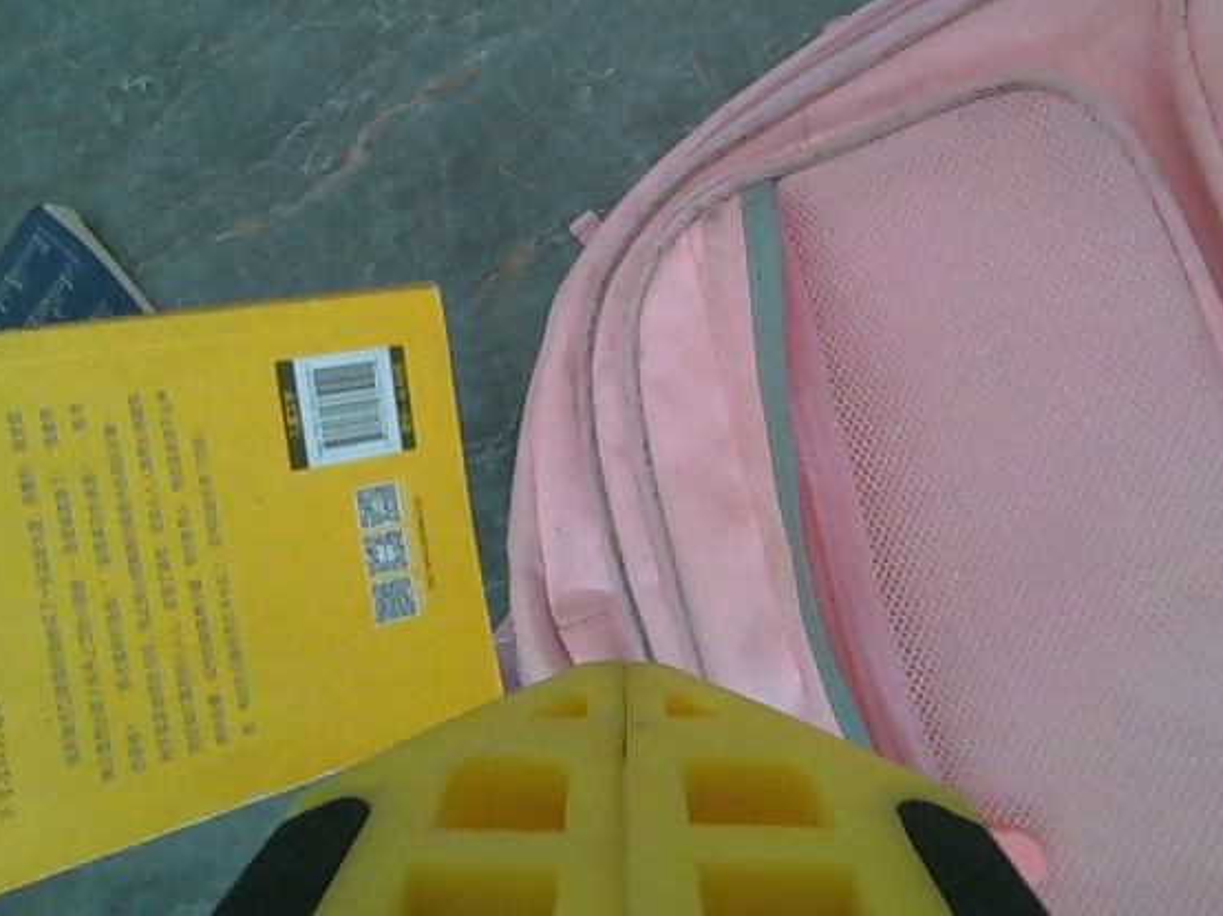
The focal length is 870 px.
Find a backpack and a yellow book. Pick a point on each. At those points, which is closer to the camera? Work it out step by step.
Backpack: at (923, 435), depth ≈ 22.6 cm
Yellow book: at (197, 579), depth ≈ 24.9 cm
Depths: 22.6 < 24.9
Answer: backpack
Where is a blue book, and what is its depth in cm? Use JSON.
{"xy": [51, 277], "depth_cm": 48.2}
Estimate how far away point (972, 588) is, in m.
0.220
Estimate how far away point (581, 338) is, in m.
0.285
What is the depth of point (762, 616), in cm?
23.4
